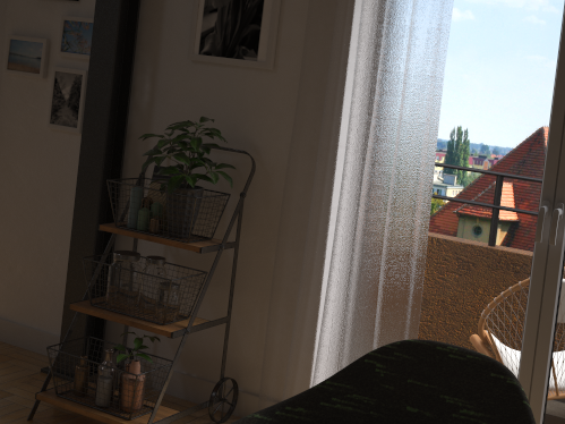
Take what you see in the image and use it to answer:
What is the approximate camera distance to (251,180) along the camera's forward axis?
4.11 meters

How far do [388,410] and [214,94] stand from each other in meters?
2.10

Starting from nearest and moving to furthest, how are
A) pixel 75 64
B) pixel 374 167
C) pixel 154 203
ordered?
pixel 374 167, pixel 154 203, pixel 75 64

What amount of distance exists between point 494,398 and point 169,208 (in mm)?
1937

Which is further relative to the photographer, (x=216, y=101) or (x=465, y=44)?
(x=216, y=101)

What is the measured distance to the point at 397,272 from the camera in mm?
3740

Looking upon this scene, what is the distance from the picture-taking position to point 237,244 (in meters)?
4.02

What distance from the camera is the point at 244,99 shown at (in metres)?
4.10

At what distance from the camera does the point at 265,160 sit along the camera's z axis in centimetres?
407

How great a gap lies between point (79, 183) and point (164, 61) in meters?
0.63

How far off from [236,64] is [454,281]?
1237 millimetres

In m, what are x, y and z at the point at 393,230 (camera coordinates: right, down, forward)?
(0.41, 0.07, 3.71)

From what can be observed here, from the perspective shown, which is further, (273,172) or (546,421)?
(273,172)

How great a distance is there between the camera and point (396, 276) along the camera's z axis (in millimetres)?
3740

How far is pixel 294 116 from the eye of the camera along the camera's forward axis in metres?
3.94

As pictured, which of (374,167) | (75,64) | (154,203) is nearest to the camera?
(374,167)

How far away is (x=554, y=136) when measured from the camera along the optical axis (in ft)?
12.1

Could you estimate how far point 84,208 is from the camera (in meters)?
4.34

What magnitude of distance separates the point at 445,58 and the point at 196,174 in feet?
3.46

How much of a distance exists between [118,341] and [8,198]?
897 mm

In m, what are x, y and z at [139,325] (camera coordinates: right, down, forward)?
(-0.53, 0.42, 3.82)

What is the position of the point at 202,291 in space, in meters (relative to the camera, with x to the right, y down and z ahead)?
(-0.30, 0.30, 3.86)
